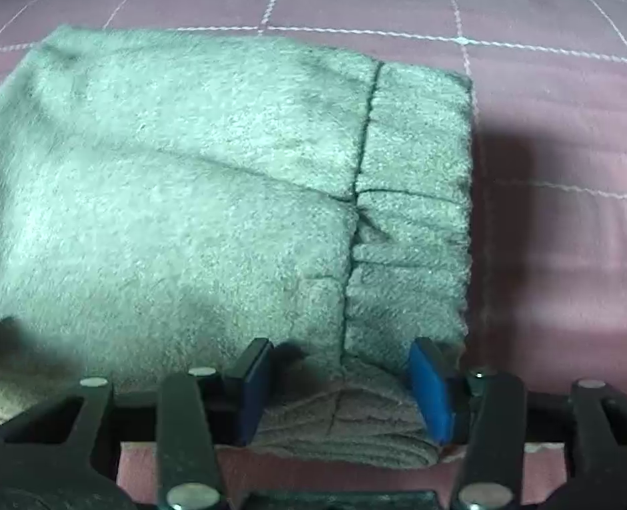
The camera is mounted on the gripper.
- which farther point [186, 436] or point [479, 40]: Point [479, 40].
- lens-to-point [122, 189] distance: 8 inches.
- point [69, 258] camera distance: 7 inches.
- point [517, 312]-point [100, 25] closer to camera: Point [517, 312].
